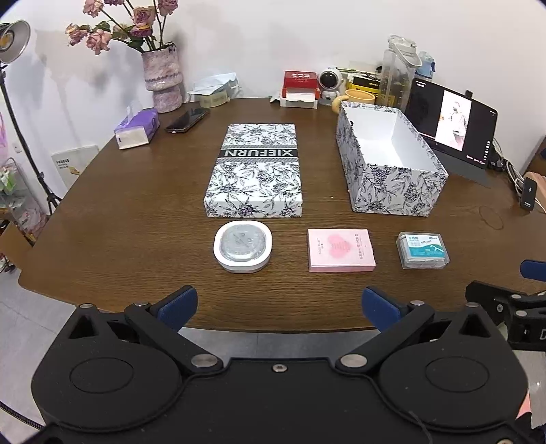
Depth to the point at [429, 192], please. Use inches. Approximately 15.0 inches.
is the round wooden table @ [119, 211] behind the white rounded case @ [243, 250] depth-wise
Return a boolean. True
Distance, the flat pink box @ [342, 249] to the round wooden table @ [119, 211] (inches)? Approximately 16.4 inches.
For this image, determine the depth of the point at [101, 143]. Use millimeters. Approximately 936 millimeters.
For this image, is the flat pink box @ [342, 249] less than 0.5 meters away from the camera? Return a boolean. True
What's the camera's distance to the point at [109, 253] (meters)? Approximately 0.367 meters.
